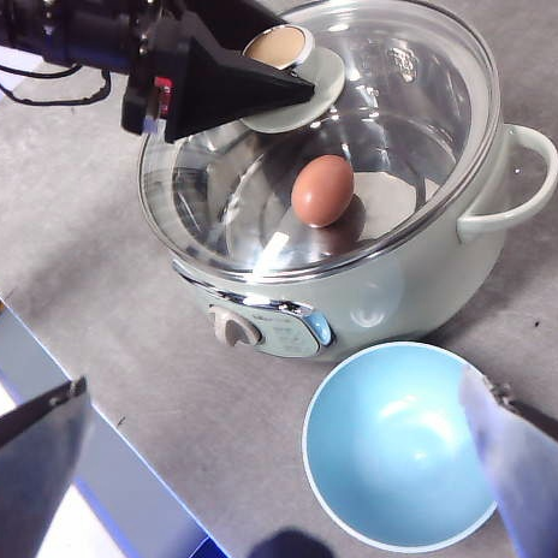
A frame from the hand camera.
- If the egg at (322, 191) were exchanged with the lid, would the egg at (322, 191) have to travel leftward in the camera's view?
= no
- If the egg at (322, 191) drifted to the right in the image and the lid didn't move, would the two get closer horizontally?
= yes
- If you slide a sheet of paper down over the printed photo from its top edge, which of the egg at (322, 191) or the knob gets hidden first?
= the egg
